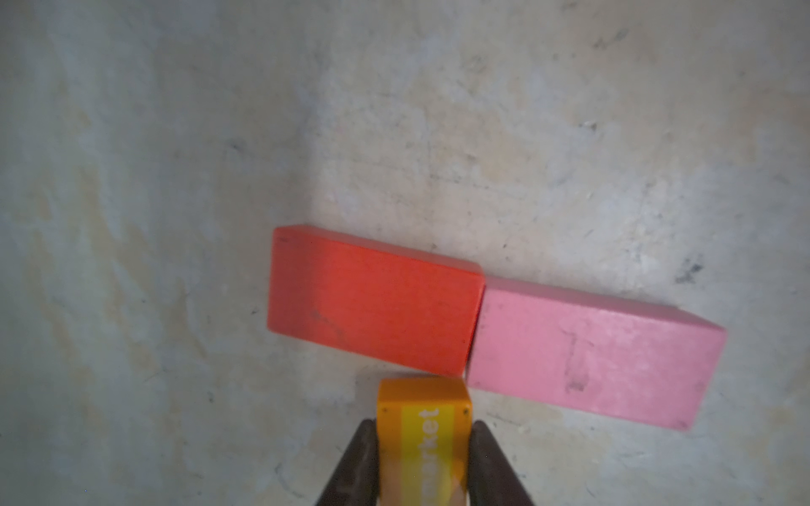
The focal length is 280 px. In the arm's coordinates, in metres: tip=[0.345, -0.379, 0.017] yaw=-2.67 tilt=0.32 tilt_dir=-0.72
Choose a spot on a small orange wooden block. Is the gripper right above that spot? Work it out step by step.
Small orange wooden block: pixel (423, 407)
Spot straight below the gripper: (413, 425)
Error right in the picture ~ 0.005 m
Error up in the picture ~ 0.016 m
Picture right, in the arm's axes = (cos(yaw), sin(yaw)) = (cos(-2.67), sin(-2.67)) = (-0.891, -0.454)
Picture up, in the arm's axes = (-sin(yaw), cos(yaw)) = (0.454, -0.891)
Move = error right * picture right + error up * picture up = 0.005 * (-0.891, -0.454) + 0.016 * (0.454, -0.891) = (0.003, -0.017) m
Goal = tip + move = (0.345, -0.379) + (0.003, -0.017) = (0.348, -0.396) m
Distance to move = sqrt(0.003**2 + (-0.017)**2) = 0.017 m
Lined up (within 0.02 m)? 0.017 < 0.02, so yes
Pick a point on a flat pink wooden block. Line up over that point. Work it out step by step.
Flat pink wooden block: pixel (592, 354)
Spot straight below the gripper: (413, 425)
Error right in the picture ~ 0.048 m
Error up in the picture ~ 0.032 m
Picture right, in the arm's axes = (cos(yaw), sin(yaw)) = (cos(-2.67), sin(-2.67)) = (-0.891, -0.454)
Picture up, in the arm's axes = (-sin(yaw), cos(yaw)) = (0.454, -0.891)
Move = error right * picture right + error up * picture up = 0.048 * (-0.891, -0.454) + 0.032 * (0.454, -0.891) = (-0.028, -0.050) m
Goal = tip + move = (0.345, -0.379) + (-0.028, -0.050) = (0.317, -0.429) m
Distance to move = sqrt((-0.028)**2 + (-0.050)**2) = 0.057 m
Lined up already (within 0.02 m)? 0.057 >= 0.02, so no
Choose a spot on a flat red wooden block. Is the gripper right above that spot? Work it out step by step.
Flat red wooden block: pixel (372, 302)
Spot straight below the gripper: (413, 425)
Error right in the picture ~ -0.009 m
Error up in the picture ~ 0.044 m
Picture right, in the arm's axes = (cos(yaw), sin(yaw)) = (cos(-2.67), sin(-2.67)) = (-0.891, -0.454)
Picture up, in the arm's axes = (-sin(yaw), cos(yaw)) = (0.454, -0.891)
Move = error right * picture right + error up * picture up = -0.009 * (-0.891, -0.454) + 0.044 * (0.454, -0.891) = (0.028, -0.035) m
Goal = tip + move = (0.345, -0.379) + (0.028, -0.035) = (0.373, -0.414) m
Distance to move = sqrt(0.028**2 + (-0.035)**2) = 0.045 m
Lined up (within 0.02 m)? 0.045 >= 0.02, so no
